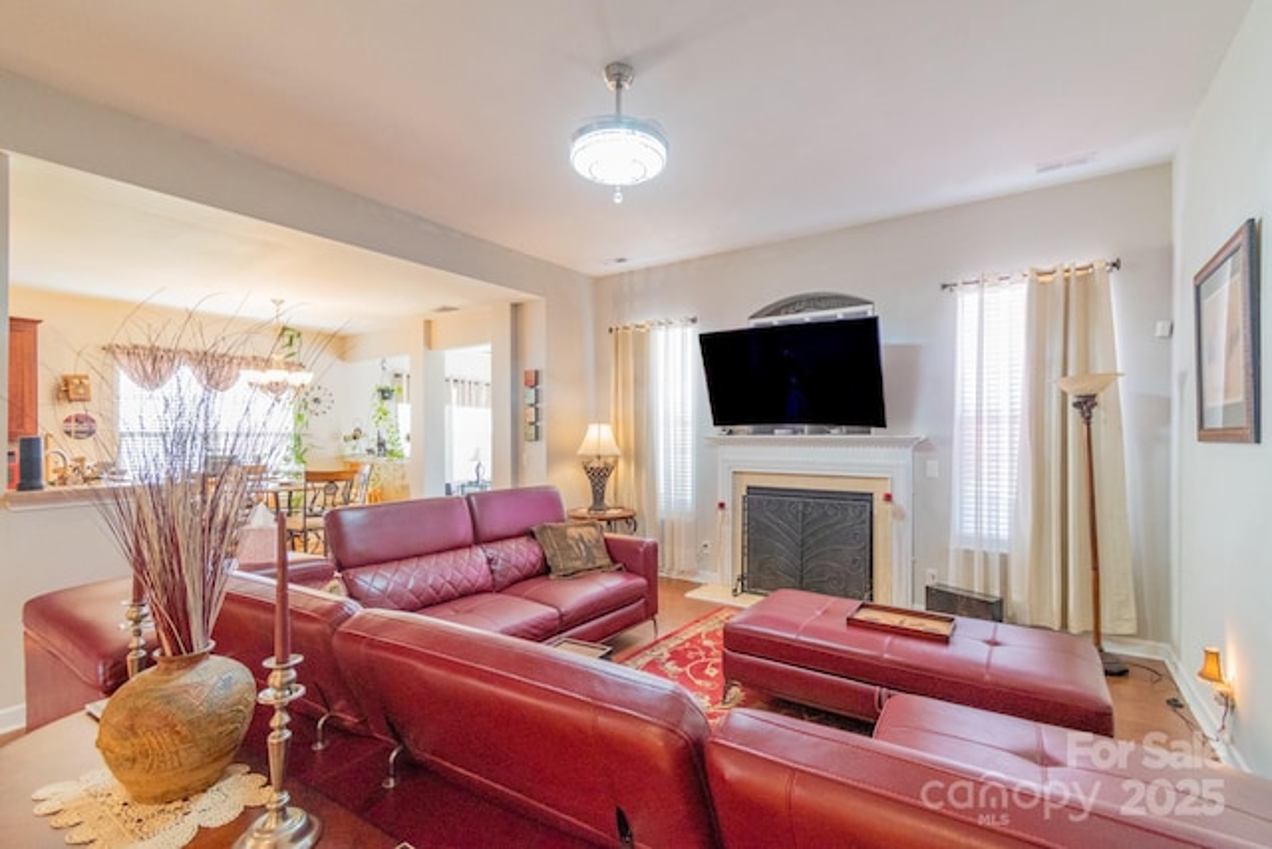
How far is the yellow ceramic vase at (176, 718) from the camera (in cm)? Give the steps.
Edges: (98, 722), (251, 722)
Actual span ≈ 25.6 cm
Apparent span = 251 - 98 = 153 px
Focal length ≈ 580 px
Depth = focal length × actual span / apparent span = 580 × 25.6 / 153 = 97.0 cm
